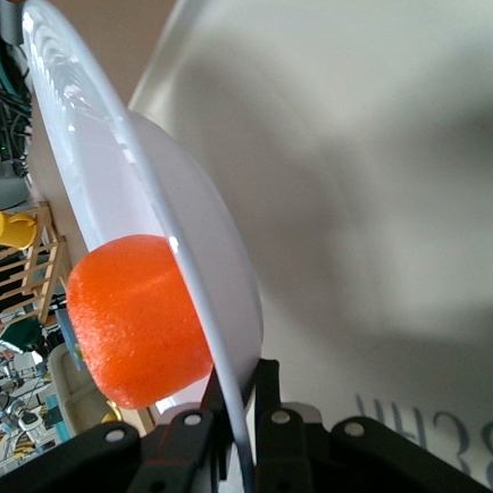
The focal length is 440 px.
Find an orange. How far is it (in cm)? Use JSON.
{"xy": [135, 323], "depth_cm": 15.1}
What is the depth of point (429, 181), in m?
0.124
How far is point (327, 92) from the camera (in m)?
0.146
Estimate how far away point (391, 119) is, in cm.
12.8
